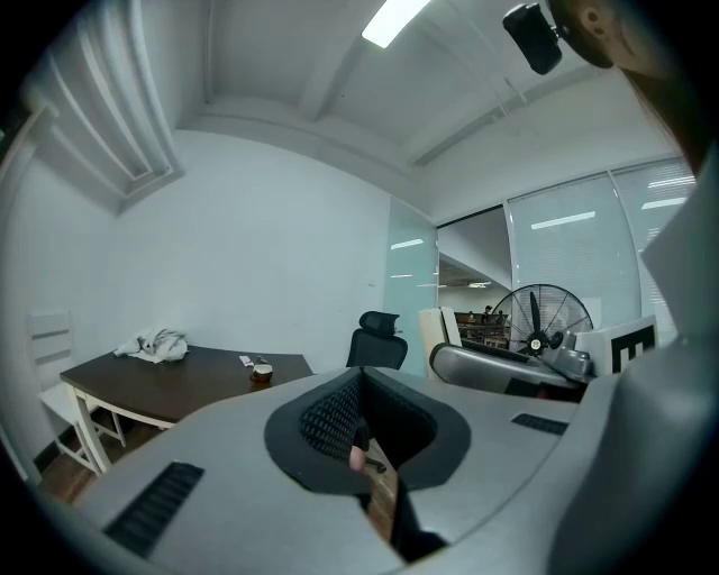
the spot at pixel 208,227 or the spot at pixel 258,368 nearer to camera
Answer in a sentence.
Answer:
When the spot at pixel 208,227 and the spot at pixel 258,368 are compared by distance to the camera, the closer is the spot at pixel 258,368.
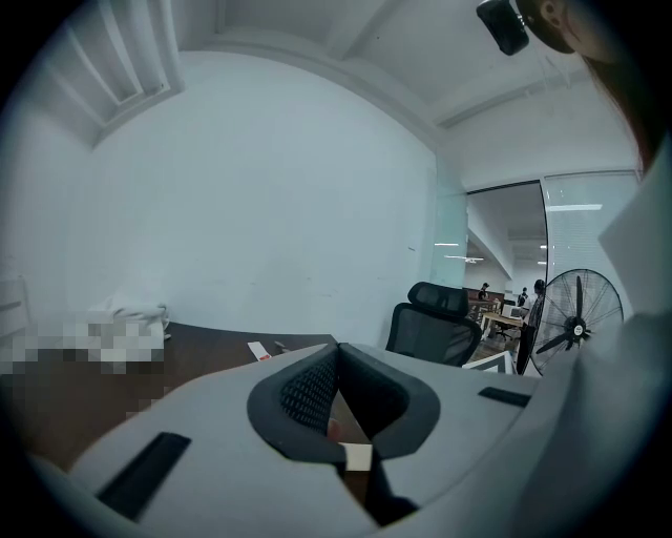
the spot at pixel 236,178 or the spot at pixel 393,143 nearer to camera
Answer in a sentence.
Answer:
When the spot at pixel 236,178 and the spot at pixel 393,143 are compared by distance to the camera, the closer is the spot at pixel 236,178.
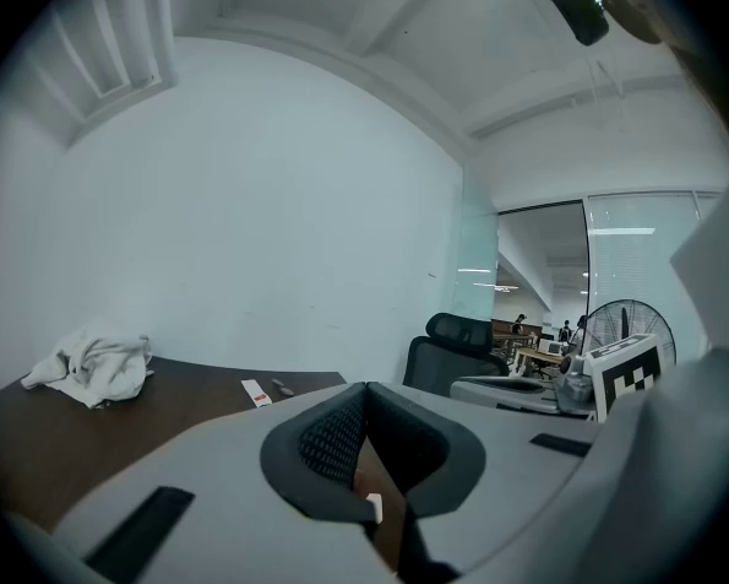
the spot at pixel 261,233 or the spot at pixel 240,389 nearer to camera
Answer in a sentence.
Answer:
When the spot at pixel 261,233 and the spot at pixel 240,389 are compared by distance to the camera, the closer is the spot at pixel 240,389.
